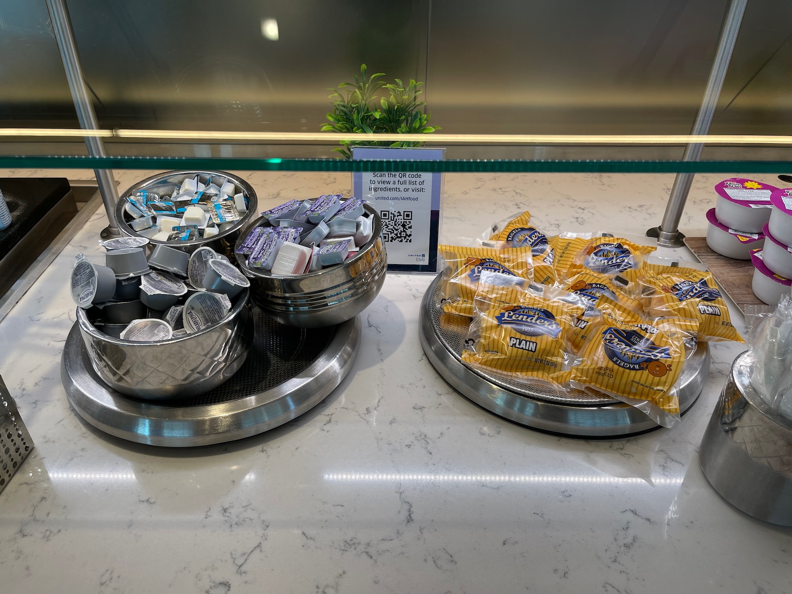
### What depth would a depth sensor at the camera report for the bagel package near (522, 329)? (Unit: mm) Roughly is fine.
roughly 788 millimeters

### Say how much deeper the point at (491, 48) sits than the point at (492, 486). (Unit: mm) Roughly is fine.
roughly 428 millimeters

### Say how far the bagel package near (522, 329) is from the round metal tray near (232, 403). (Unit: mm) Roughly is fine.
roughly 325 millimeters

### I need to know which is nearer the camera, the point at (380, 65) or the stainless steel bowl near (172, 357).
the stainless steel bowl near (172, 357)

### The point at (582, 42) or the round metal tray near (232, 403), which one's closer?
the round metal tray near (232, 403)

